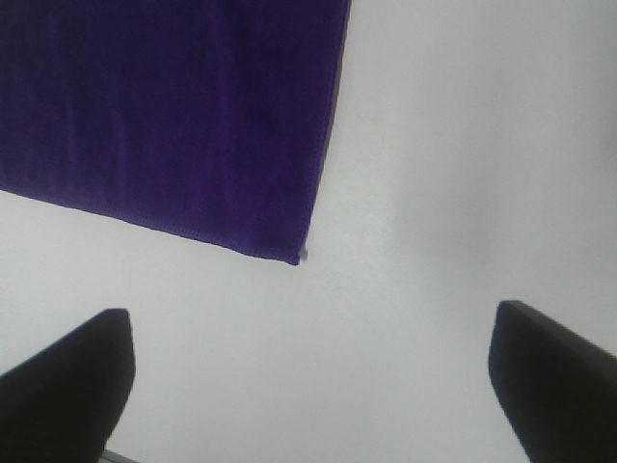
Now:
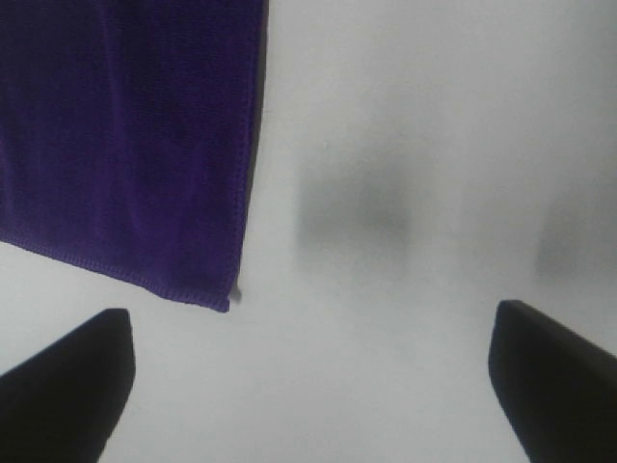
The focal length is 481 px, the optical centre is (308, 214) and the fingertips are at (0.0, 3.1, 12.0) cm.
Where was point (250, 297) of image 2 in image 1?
[315, 255]
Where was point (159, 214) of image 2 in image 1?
[248, 192]
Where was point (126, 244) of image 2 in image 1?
[218, 216]
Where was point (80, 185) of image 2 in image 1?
[184, 171]
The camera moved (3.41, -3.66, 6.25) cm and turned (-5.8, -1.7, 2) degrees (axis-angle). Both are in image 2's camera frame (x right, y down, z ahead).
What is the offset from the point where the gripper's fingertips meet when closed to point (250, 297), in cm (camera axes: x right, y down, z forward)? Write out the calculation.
Match in image 1: (315, 255)
Lens distortion: small
Corrected for the turn = (315, 255) rotated by (5.8, 1.7, -2) degrees = (330, 206)
Parallax in y = 206 − 297 = -91 px
Pixels from centre = 206 − 214 = -8 px
Depth = (focal length × move down − pixels from centre × move ahead) / parallax = (481 × (-3.66) − (-8) × 6.25) / (-91) = (-1760.46 − (-50)) / (-91) = -1710.46 / (-91) = 18.8 cm
Right of the camera = (x − centre x) × depth / focal length = (250 − 308) × 18.8 / 481 = -2.3 cm
Down from the camera = (y − centre y) × depth / focal length = (297 − 214) × 18.8 / 481 = 3.2 cm
Offset = (right, down, depth) − fingertips = (-2.3, 3.2, 18.8) − (0.0, 3.1, 12.0) = (-2.3, 0.1, 6.8) cm
Between the fingers? no
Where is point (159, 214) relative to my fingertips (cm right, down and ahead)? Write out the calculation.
Match in image 1: (248, 192)
Lens distortion: small
Corrected for the turn = (248, 192) rotated by (5.8, 1.7, -2) degrees = (260, 145)
Parallax in x = 260 − 159 = 101 px
Pixels from centre = 260 − 308 = -48 px
Depth = (focal length × move right − pixels from centre × move ahead) / parallax = (481 × 3.41 − (-48) × 6.25) / 101 = (1640.21 − (-300)) / 101 = 1940.21 / 101 = 19.2 cm
Right of the camera = (x − centre x) × depth / focal length = (159 − 308) × 19.2 / 481 = -5.9 cm
Down from the camera = (y − centre y) × depth / focal length = (214 − 214) × 19.2 / 481 = 0.0 cm
Offset = (right, down, depth) − fingertips = (-5.9, 0.0, 19.2) − (0.0, 3.1, 12.0) = (-5.9, -3.1, 7.2) cm
Between the fingers? no
